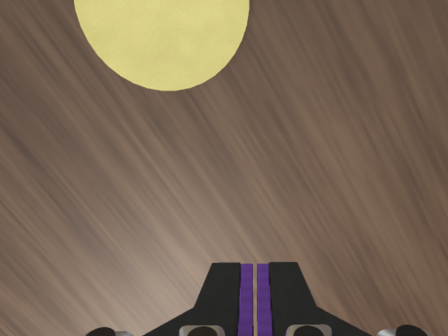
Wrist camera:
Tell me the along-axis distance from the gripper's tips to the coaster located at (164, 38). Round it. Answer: 15 centimeters
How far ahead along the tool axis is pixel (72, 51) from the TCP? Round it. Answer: 16 centimeters
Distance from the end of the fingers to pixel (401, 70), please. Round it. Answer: 18 centimeters
